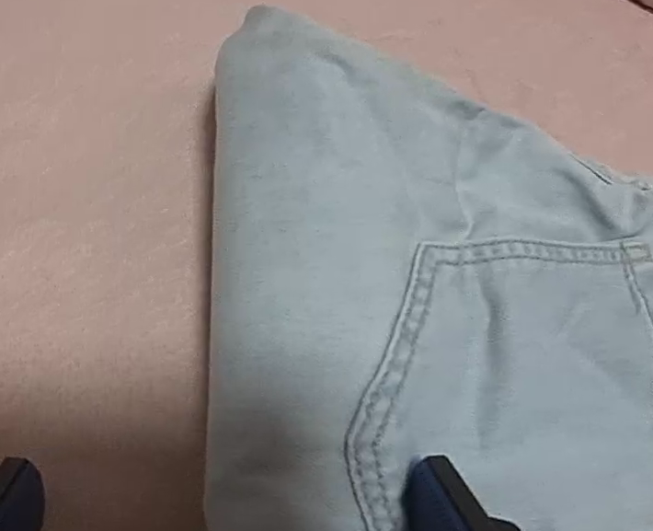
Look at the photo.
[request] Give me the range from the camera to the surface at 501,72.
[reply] 0.246 meters
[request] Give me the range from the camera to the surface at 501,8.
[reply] 0.289 meters
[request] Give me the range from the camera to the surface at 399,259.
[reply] 0.121 meters
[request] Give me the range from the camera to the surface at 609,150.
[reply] 0.238 meters
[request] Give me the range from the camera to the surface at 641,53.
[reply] 0.322 meters
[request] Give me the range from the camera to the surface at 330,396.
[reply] 0.104 meters
